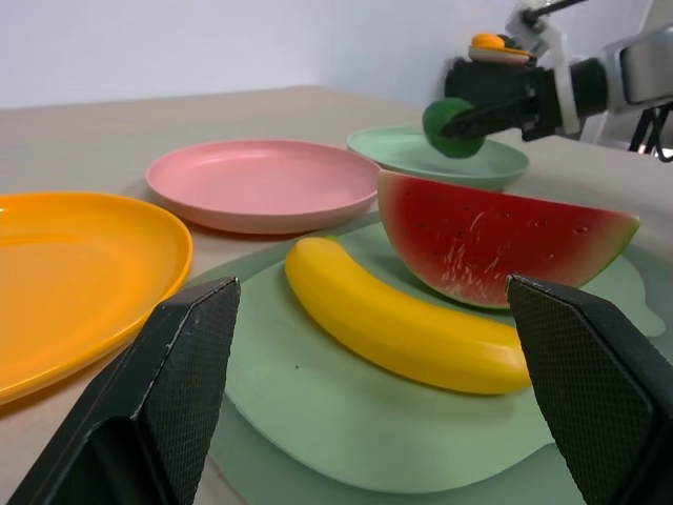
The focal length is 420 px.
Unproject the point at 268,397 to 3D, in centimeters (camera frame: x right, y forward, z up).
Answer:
(-2.7, 16.2, -5.6)

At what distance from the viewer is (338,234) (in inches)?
11.51

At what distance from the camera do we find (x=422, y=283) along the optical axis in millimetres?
245

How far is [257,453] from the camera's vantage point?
14.0 cm

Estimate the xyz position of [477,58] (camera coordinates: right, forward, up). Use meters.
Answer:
(0.362, 1.052, 0.502)

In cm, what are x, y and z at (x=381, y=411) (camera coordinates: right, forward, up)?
(1.7, 16.0, -6.1)

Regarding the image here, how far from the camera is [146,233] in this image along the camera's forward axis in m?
0.262

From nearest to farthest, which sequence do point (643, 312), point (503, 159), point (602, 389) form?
point (602, 389) < point (643, 312) < point (503, 159)

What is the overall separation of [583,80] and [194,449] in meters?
0.353

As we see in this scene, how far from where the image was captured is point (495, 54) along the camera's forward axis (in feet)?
3.321

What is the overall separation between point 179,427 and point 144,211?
0.762 feet

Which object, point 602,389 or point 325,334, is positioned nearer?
point 602,389

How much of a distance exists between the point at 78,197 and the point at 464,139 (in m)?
0.318

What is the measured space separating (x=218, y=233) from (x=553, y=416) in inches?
9.58

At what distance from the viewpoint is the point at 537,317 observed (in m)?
0.086

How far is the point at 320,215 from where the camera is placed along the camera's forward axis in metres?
0.274

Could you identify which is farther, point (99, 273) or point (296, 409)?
point (99, 273)

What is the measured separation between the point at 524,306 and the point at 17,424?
17.9cm

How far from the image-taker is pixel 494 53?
39.94 inches

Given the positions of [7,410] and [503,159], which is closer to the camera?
[7,410]

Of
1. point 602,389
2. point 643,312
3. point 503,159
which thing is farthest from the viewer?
point 503,159

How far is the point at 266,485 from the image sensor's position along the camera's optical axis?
131 mm

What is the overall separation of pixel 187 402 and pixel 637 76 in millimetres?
352
